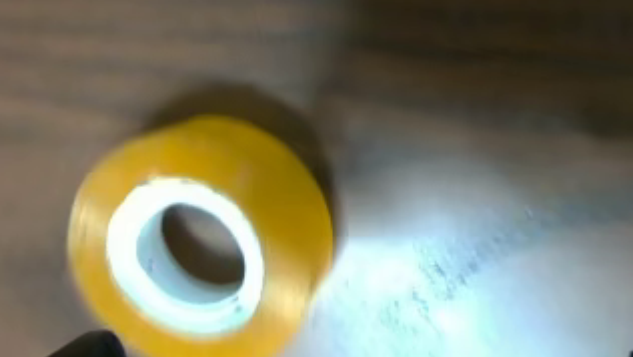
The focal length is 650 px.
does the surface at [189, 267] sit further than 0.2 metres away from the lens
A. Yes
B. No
B.
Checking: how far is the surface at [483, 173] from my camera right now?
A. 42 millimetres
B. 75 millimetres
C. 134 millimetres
C.
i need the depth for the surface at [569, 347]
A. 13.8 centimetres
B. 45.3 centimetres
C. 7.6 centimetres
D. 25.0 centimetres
A.
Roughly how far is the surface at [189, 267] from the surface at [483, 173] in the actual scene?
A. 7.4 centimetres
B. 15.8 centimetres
A.
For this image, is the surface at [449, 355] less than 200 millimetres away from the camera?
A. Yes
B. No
A.
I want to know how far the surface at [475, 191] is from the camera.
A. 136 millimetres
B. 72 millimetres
A.
